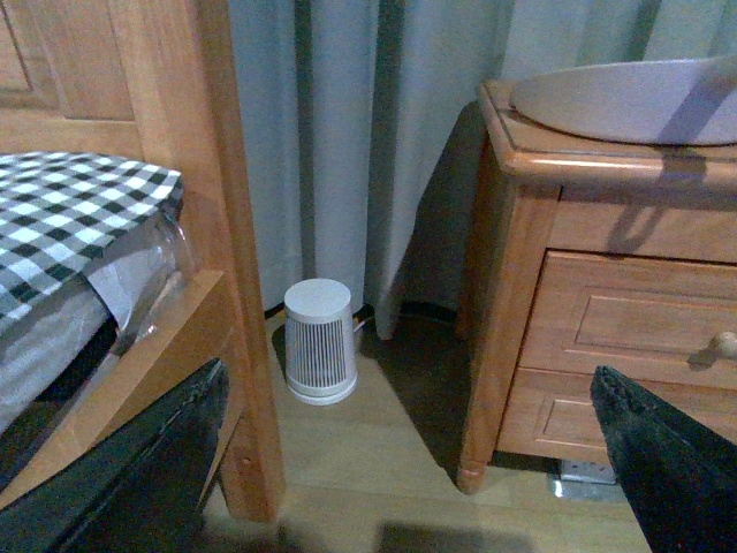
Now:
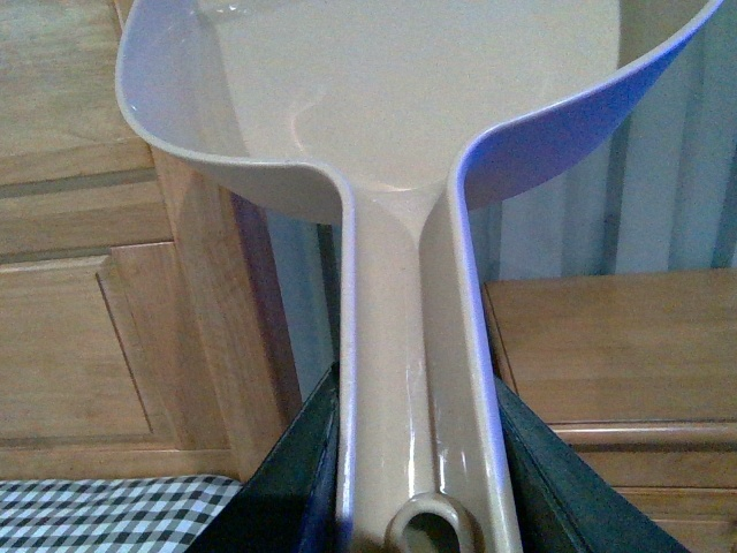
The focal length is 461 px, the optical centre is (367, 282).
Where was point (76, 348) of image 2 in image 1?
out of view
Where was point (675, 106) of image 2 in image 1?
out of view
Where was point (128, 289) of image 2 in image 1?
[43, 33]
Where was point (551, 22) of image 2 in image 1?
out of view
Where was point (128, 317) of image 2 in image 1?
[46, 74]
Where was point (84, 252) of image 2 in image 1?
out of view
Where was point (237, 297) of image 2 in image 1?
[179, 56]
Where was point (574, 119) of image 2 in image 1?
moved
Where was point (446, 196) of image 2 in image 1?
out of view
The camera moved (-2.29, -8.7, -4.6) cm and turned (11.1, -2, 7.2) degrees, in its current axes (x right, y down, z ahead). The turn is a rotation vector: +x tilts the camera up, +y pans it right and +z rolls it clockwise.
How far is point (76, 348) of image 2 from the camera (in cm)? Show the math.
Same point in image 1: out of view, so can't triangulate
Depth ≈ 43.1 cm
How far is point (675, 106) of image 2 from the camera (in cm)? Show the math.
Same point in image 1: out of view, so can't triangulate
Depth ≈ 74.1 cm
